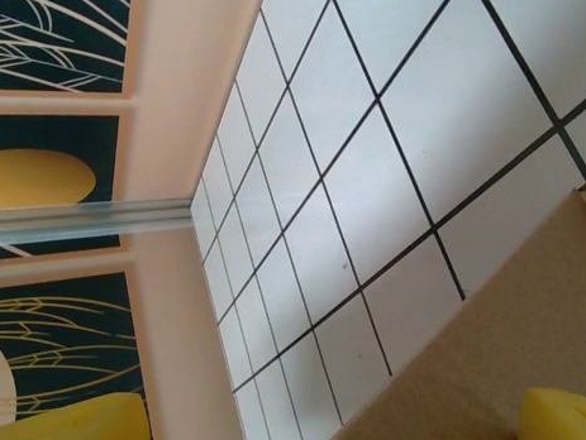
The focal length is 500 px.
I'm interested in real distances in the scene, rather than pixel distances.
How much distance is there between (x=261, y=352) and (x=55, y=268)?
0.388 metres

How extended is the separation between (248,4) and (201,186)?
0.298 m

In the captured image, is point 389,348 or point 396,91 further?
point 389,348

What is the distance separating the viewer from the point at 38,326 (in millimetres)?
735

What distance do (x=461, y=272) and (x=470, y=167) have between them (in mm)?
60

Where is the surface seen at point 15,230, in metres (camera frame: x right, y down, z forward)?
(-0.416, 0.017, 0.771)

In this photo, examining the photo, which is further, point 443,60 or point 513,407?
point 443,60

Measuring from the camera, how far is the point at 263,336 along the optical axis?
579mm

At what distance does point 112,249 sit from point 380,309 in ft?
1.925

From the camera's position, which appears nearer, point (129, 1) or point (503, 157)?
point (503, 157)

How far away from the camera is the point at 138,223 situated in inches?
33.18

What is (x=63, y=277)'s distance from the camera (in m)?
0.779

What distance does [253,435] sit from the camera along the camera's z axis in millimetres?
649

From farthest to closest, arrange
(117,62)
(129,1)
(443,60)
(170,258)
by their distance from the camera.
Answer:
(170,258)
(117,62)
(129,1)
(443,60)

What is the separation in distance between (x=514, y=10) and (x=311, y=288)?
0.288 m

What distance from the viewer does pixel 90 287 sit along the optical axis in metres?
0.784

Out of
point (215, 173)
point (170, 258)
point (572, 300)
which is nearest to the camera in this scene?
point (572, 300)

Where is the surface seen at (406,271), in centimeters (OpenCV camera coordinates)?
(7.5, 3.4, 32.6)

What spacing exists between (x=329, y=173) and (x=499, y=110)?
0.177 metres

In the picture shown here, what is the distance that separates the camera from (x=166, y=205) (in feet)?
2.829

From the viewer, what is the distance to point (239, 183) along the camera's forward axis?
1.967 feet

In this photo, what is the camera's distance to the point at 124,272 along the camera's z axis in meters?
0.812

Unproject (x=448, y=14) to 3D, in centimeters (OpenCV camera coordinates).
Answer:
(8.6, -11.3, 27.2)
